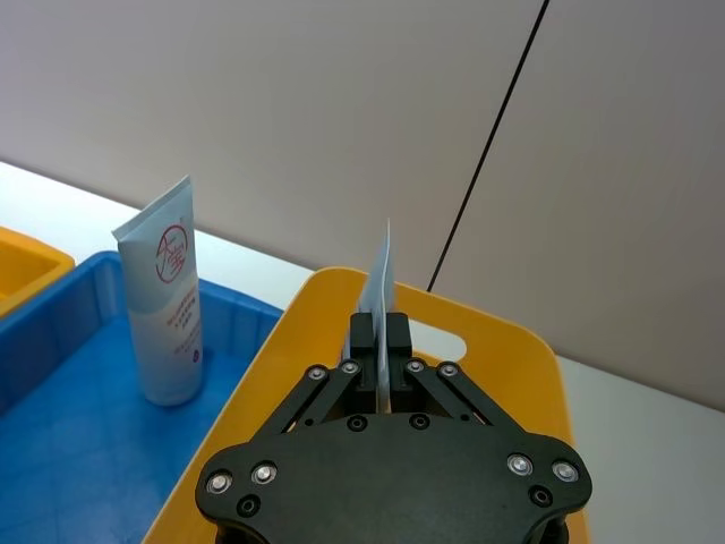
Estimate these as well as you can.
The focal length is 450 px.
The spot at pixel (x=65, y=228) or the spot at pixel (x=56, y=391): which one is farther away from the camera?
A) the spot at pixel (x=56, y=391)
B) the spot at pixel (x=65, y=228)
B) the spot at pixel (x=65, y=228)

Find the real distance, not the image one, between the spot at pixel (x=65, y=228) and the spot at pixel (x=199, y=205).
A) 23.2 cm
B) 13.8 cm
B) 13.8 cm

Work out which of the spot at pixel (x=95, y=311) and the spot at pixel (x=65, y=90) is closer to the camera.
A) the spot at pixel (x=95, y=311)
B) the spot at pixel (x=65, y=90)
A) the spot at pixel (x=95, y=311)

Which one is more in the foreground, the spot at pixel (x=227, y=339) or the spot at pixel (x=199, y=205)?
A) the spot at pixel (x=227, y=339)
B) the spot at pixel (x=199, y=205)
A) the spot at pixel (x=227, y=339)

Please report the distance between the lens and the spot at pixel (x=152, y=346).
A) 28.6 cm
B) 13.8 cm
A) 28.6 cm

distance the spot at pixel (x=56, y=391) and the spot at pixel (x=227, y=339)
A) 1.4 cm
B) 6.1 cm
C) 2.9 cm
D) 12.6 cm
D) 12.6 cm

